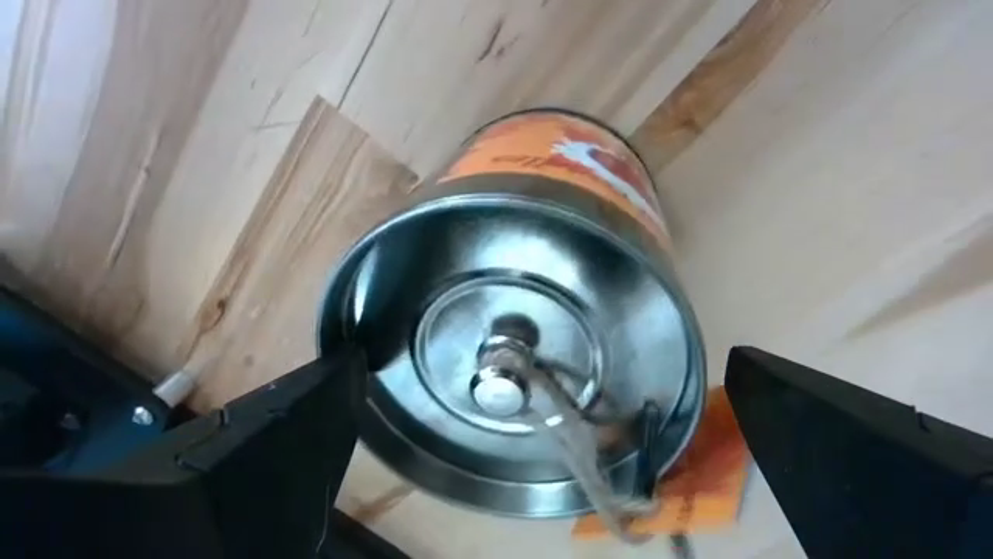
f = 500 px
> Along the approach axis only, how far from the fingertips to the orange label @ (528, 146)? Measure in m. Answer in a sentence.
The orange label @ (528, 146) lies ahead of the gripper tips, along the gripper axis, by 0.017 meters.
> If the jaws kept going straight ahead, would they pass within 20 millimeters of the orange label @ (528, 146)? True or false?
false
